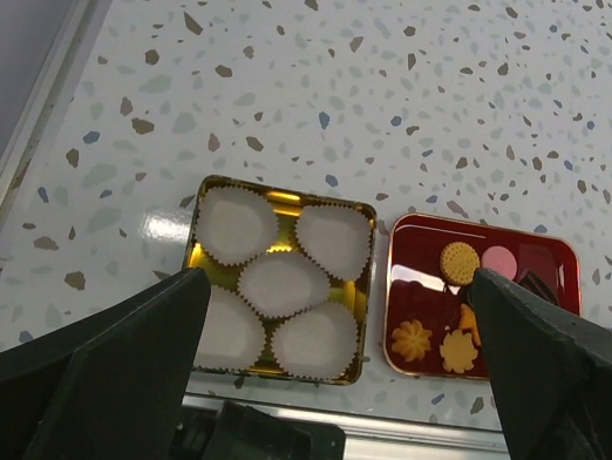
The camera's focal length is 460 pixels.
**which way should the pink cookie at 498,259 move sideways to be horizontally centered in the image? one word please.**
Left

**In which horizontal direction in the image should the gripper be moved to line up with the red tray at 420,295?**
Right

**Is the gold tray at 352,292 positioned on the right or on the left of the pink cookie at 498,259, as seen in the image?**
Left

